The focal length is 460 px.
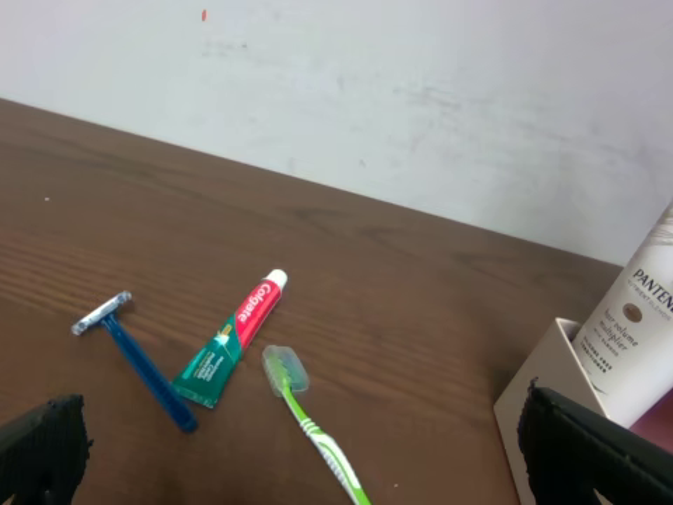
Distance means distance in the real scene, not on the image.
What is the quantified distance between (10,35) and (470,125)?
1.940ft

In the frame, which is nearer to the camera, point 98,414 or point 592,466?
point 592,466

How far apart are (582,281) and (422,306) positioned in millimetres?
262

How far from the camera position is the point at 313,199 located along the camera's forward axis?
570 mm

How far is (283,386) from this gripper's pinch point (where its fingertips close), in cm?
21.4

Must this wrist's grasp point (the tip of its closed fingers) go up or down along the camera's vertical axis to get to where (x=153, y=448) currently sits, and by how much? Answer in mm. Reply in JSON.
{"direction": "down", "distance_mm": 76}

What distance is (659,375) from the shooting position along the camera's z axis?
249mm

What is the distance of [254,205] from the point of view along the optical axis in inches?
20.42

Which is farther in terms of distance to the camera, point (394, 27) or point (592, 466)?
point (394, 27)

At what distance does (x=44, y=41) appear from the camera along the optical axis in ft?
1.784

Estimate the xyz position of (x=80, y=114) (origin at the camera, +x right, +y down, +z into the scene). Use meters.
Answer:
(-0.349, -0.189, 0.589)

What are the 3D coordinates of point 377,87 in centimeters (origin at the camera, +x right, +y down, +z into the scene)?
(4.8, -19.6, 54.9)

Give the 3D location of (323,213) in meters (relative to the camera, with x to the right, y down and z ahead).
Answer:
(-0.017, -0.046, 0.548)

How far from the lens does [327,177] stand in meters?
0.612

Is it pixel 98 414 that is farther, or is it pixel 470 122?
pixel 470 122

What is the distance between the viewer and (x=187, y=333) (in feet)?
1.070

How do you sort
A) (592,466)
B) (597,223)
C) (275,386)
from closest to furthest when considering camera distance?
(592,466), (275,386), (597,223)

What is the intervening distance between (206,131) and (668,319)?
52.3 cm

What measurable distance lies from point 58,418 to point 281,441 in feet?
0.707

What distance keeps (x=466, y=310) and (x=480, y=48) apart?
294mm

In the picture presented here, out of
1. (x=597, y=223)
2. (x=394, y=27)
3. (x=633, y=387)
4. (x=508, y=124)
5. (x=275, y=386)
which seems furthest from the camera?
(x=597, y=223)

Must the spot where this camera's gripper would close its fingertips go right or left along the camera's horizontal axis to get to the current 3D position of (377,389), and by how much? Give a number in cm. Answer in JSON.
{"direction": "right", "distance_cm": 3.9}

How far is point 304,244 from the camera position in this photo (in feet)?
1.565

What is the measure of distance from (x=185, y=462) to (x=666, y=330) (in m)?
0.259

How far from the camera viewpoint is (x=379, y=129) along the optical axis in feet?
1.889

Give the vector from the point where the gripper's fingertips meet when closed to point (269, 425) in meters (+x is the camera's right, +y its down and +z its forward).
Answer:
(-0.032, 0.075, 0.187)

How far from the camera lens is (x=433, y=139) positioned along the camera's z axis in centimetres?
57.8
